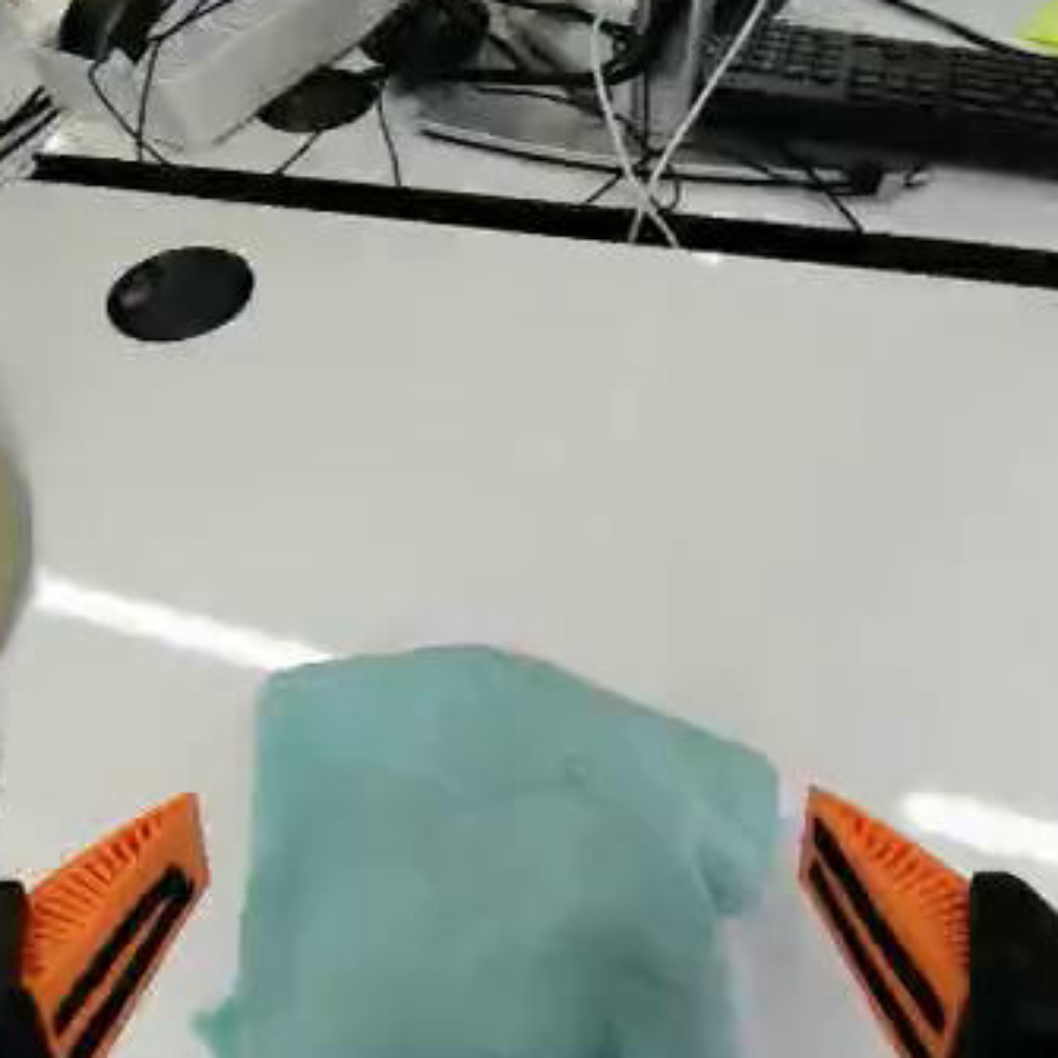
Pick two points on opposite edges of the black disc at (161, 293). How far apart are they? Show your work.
Actual span ≈ 8.6 cm
Opposite edges: (108, 293), (251, 293)
Span in the image = 251 - 108 = 143 px
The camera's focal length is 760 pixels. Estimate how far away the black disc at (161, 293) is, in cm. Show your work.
Depth = focal length * actual span / span in the image = 760 * 8.6 / 143 = 45.7 cm
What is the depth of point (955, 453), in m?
0.355
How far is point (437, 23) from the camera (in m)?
0.521
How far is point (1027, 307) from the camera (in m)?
0.405
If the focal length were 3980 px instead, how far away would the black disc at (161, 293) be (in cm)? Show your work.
Depth = focal length * actual span / span in the image = 3980 * 8.6 / 143 = 239.4 cm
